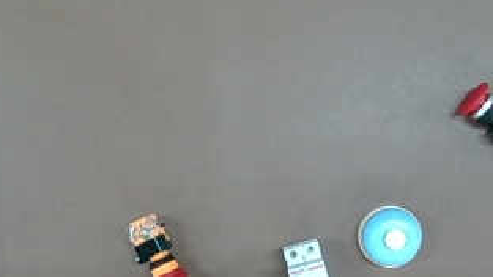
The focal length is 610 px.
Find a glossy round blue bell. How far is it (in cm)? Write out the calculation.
Location: (389, 235)
Endpoints: (358, 236), (421, 236)
Size in the image = 421 - 358 = 63 px
Actual size ≈ 6.2 cm
Depth = focal length × actual size / size in the image = 610 × 6.2 / 63 = 60.0 cm
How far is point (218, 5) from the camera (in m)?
0.628
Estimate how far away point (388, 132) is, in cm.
62.8
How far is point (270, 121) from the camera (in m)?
0.635
